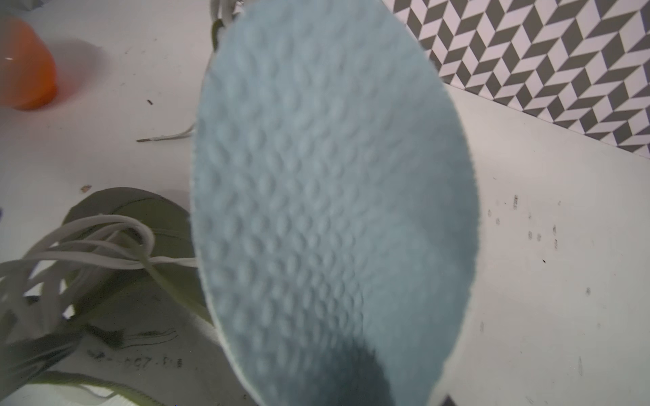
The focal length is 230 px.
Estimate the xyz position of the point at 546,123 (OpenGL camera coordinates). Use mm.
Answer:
(340, 126, -361)

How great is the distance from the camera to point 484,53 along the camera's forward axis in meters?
0.338

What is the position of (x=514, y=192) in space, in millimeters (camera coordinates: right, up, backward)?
(243, 20, -305)

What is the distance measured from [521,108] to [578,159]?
107 millimetres

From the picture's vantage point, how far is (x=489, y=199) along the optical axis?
295 millimetres

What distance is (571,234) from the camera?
28.3 cm

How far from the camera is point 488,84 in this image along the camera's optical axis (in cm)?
36.1

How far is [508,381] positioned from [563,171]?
11.42 inches

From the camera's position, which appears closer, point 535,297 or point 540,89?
point 535,297

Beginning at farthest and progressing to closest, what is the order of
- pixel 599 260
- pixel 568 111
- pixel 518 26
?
pixel 568 111, pixel 518 26, pixel 599 260

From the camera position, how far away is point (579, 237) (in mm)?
282

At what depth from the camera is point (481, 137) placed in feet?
1.120

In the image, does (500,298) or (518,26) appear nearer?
(500,298)

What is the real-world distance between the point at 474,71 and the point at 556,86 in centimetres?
11.2

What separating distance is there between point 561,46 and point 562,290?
295 mm

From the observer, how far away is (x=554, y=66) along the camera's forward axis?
318 mm

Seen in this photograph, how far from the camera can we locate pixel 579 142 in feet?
1.156

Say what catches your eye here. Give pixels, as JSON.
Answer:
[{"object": "insole", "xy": [334, 193]}]
